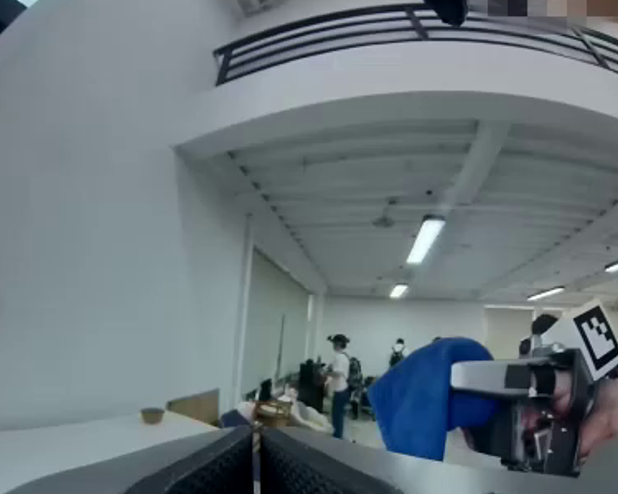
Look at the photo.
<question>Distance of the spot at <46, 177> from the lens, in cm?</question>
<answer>68.5 cm</answer>
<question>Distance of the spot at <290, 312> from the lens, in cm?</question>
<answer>437.8 cm</answer>
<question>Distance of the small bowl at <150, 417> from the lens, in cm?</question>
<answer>75.9 cm</answer>
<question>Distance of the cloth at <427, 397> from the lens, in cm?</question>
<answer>18.8 cm</answer>
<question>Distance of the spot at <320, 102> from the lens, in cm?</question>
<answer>128.2 cm</answer>
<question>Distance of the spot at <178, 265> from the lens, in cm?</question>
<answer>146.2 cm</answer>
